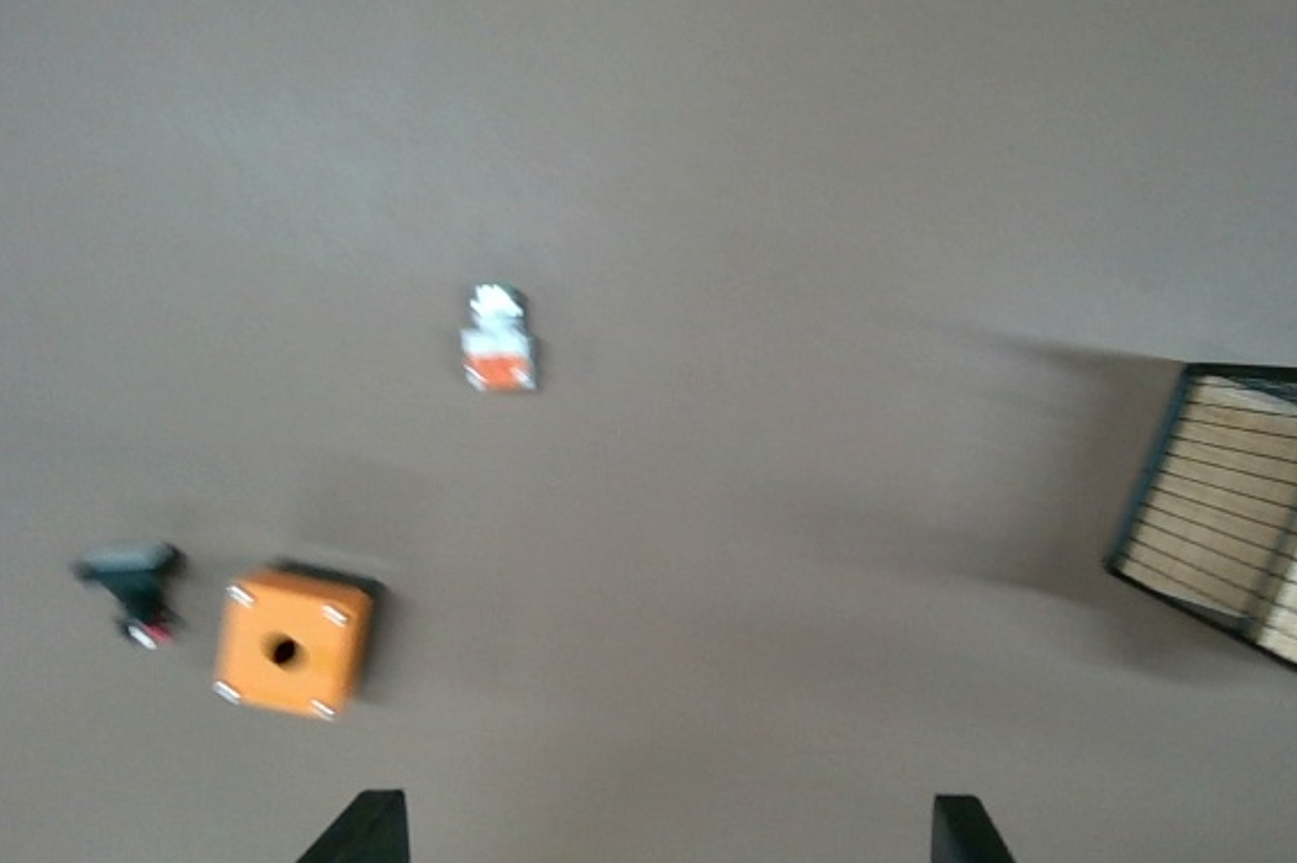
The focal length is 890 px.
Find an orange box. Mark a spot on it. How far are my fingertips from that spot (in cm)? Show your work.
Where the fingertips would meet: pixel (669, 844), depth ≈ 16.4 cm
Orange box: pixel (297, 623), depth ≈ 55.0 cm
Forward = object depth − fingertip depth = 55.0 − 16.4 = 38.6 cm
Right of the fingertips ≈ -25.6 cm
Down from the fingertips ≈ 0.9 cm
Total distance = √(forward² + right² + down²) = √(38.6² + (-25.6)² + 0.9²) = 46.3 cm
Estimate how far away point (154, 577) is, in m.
0.579
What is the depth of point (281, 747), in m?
0.629
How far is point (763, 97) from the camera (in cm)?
56.6
